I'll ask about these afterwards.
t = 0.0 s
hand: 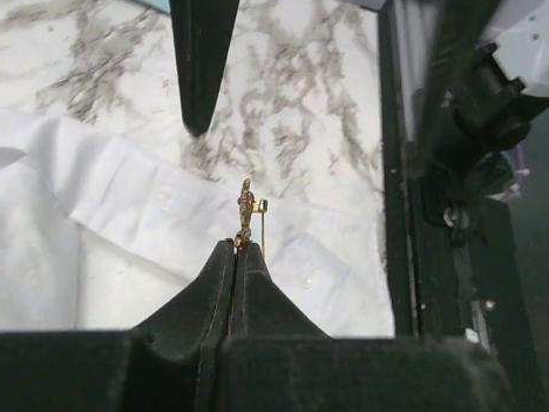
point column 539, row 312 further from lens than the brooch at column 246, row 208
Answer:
Yes
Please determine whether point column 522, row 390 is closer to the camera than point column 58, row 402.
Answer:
No
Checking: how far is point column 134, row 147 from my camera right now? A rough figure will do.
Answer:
Roughly 16 inches
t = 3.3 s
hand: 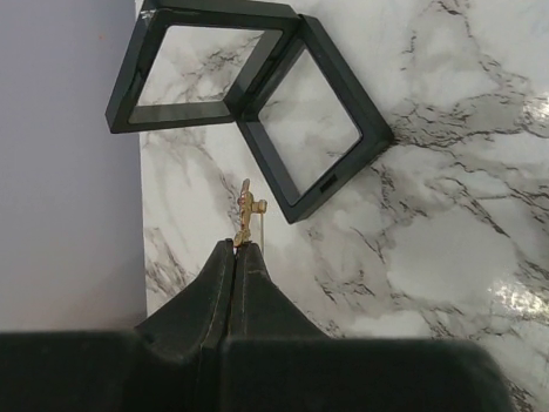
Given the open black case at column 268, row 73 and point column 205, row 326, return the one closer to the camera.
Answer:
Point column 205, row 326
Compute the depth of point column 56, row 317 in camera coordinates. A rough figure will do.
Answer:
Roughly 15 inches
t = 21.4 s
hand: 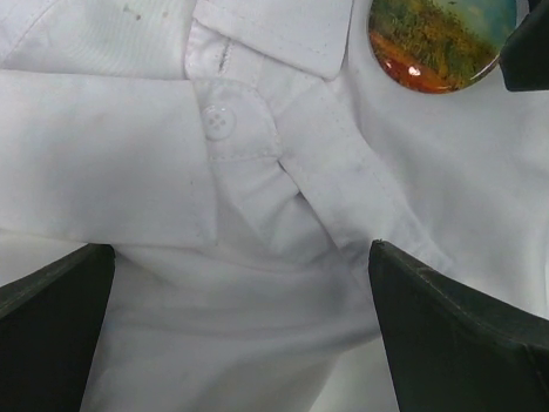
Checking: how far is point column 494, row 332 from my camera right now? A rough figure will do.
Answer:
Roughly 3 inches
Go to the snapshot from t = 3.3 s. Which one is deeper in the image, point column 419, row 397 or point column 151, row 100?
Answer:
Point column 151, row 100
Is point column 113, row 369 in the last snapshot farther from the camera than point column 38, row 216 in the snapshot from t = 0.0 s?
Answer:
No
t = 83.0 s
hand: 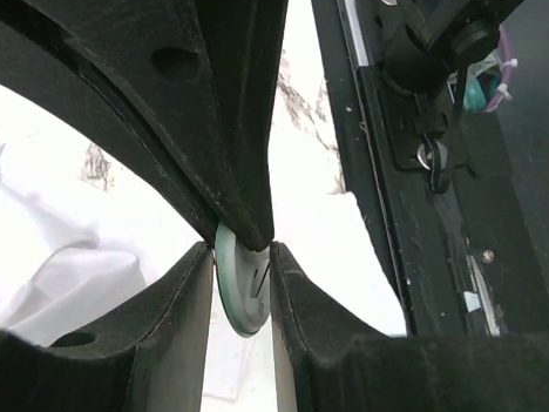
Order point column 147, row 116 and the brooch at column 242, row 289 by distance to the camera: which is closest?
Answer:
Point column 147, row 116
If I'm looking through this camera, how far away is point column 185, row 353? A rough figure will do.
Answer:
Roughly 4 inches
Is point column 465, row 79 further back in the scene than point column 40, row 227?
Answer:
Yes
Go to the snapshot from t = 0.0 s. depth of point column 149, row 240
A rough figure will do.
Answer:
Roughly 15 inches
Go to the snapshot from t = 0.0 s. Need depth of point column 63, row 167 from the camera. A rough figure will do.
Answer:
Roughly 14 inches
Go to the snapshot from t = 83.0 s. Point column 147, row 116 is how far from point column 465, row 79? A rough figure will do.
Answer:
Roughly 14 inches
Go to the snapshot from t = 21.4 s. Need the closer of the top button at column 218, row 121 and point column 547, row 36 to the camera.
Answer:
Point column 547, row 36
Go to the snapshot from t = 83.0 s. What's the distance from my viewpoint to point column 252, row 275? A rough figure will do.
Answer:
Roughly 5 inches
